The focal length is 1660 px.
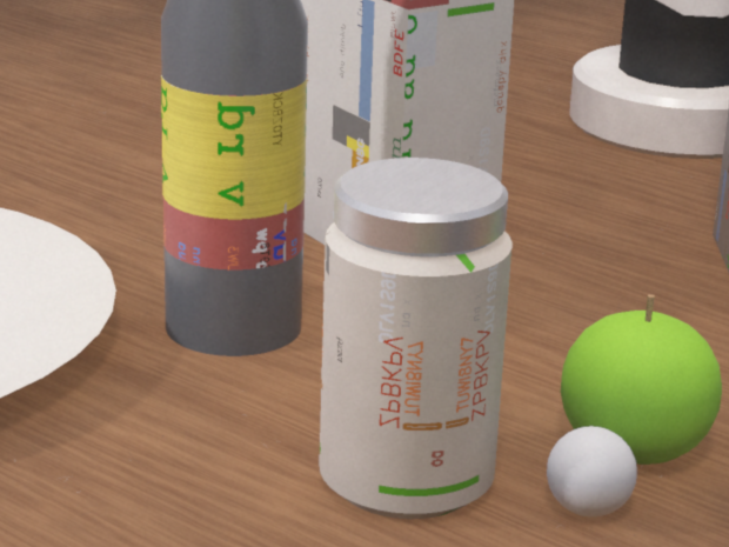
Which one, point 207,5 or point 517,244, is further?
point 517,244

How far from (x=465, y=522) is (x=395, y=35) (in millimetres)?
243

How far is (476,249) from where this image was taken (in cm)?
55.7

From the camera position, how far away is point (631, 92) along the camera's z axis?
95.9 cm

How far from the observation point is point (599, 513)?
58.8 centimetres

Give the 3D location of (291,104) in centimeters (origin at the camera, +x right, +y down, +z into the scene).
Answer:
(-3.0, -6.9, 67.5)

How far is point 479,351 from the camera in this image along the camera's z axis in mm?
568

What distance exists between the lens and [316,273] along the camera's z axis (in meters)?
0.791

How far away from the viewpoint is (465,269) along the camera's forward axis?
0.552 metres

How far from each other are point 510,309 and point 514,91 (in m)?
0.341

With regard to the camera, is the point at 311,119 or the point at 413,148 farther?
the point at 311,119

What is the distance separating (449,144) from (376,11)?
7.0 centimetres

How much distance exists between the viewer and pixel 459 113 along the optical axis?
2.498 feet

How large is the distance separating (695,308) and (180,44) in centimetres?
27.2

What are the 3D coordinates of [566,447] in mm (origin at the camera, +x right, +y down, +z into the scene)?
(71, 61, 587)

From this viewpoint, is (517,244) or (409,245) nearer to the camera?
(409,245)

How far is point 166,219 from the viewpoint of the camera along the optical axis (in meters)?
0.701

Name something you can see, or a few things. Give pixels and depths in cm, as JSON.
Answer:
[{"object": "jar", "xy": [414, 335], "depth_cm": 55.7}, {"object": "ball", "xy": [592, 472], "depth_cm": 58.0}]
